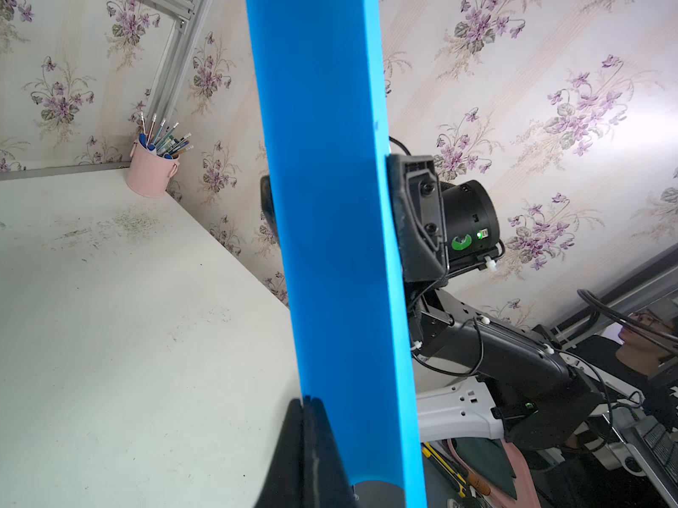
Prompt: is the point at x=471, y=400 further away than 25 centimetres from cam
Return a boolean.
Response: True

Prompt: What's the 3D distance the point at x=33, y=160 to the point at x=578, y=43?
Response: That's roughly 105.1 centimetres.

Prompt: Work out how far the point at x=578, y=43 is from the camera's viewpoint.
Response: It's about 51.4 centimetres away.

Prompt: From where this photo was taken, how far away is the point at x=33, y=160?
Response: It's roughly 53.3 centimetres from the lens.

